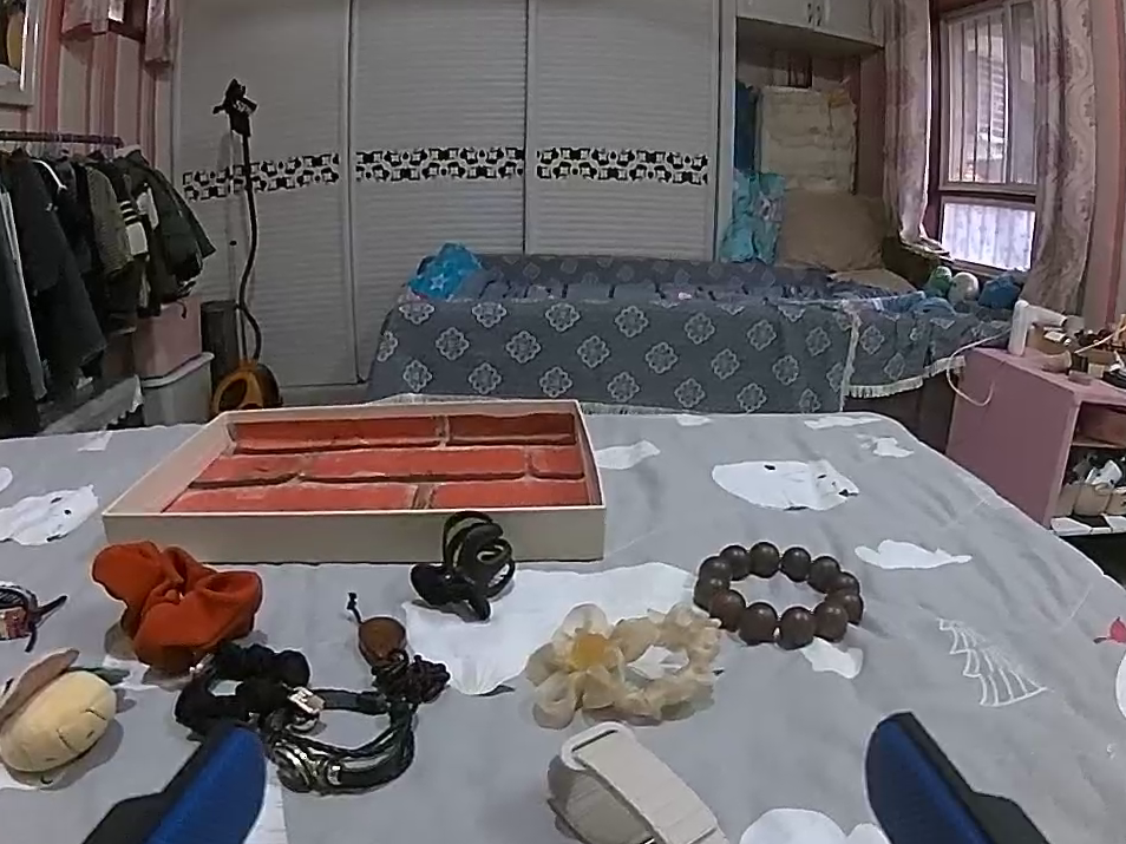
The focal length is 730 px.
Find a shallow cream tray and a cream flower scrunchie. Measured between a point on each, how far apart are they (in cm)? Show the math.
Shallow cream tray: at (372, 531), depth ~ 41.5 cm
Cream flower scrunchie: at (620, 661), depth ~ 28.8 cm
Gap in the image plane ~ 14.2 cm
Depth gap = 41.5 - 28.8 = 12.7 cm
Distance = sqrt(gap in the image plane**2 + depth gap**2) = sqrt(14.2**2 + 12.7**2) = 19.1 cm
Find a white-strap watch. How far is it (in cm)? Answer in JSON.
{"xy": [661, 830], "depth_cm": 20.0}
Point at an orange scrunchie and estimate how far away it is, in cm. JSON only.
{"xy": [177, 602], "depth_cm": 32.4}
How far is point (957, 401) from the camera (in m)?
1.92
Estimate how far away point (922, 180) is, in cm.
306.9
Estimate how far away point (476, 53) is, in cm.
315.2
